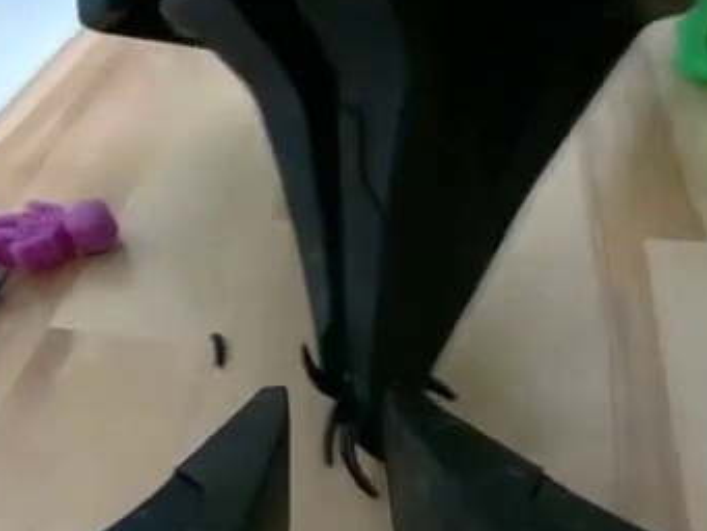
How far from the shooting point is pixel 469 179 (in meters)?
0.106

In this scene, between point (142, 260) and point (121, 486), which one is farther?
point (142, 260)

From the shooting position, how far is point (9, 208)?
0.183m

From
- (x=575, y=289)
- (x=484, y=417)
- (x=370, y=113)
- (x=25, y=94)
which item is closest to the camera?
(x=370, y=113)

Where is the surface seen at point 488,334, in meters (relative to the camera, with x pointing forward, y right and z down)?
(0.141, 0.027, 0.014)

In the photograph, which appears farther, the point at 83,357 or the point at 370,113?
the point at 83,357

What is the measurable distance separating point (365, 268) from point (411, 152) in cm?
2.0

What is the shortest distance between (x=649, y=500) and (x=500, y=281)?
0.055m

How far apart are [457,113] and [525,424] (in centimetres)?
5.9

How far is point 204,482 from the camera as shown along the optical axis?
0.229 ft

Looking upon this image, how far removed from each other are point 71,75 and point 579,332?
19.8cm

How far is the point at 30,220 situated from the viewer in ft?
0.530

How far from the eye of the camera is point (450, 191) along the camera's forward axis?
10.5 cm

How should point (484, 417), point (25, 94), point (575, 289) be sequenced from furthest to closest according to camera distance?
1. point (25, 94)
2. point (575, 289)
3. point (484, 417)

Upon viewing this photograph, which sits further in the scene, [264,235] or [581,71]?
[264,235]

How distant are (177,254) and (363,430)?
73 millimetres

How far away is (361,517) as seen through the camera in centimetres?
11.3

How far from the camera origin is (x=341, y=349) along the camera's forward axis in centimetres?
11.8

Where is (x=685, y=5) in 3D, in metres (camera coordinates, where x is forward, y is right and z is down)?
(0.103, 0.047, -0.037)

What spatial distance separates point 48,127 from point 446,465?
190 millimetres

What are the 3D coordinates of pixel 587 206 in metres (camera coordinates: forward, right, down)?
(0.169, 0.056, -0.014)

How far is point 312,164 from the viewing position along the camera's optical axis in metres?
0.117

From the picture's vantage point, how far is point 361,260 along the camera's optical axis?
10.9 centimetres
